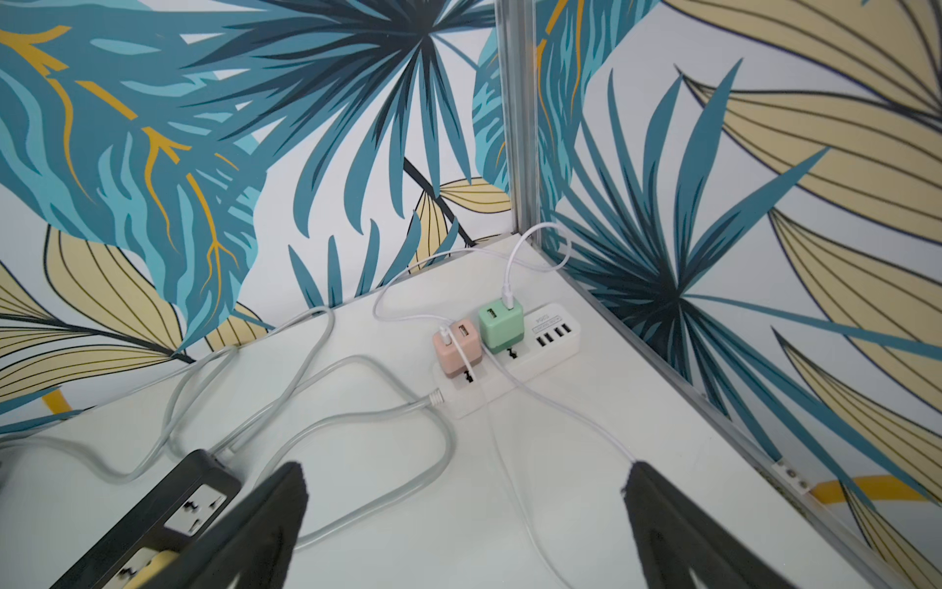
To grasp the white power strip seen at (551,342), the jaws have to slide right.
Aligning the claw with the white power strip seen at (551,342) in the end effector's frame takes 8.7 centimetres right and 10.7 centimetres down.
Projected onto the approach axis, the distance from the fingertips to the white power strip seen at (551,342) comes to 21.7 centimetres.
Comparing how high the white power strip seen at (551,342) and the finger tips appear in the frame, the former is higher.
